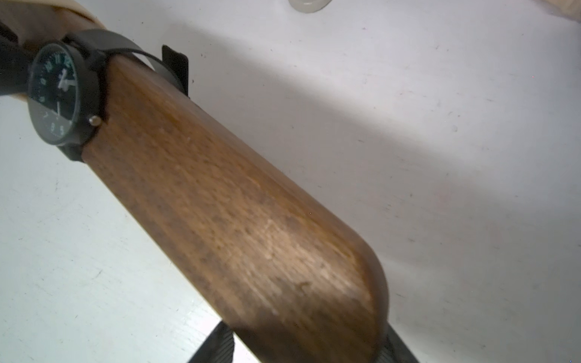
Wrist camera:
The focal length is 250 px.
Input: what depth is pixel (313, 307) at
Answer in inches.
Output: 3.2 in
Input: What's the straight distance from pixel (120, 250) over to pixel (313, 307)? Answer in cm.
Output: 18.1 cm
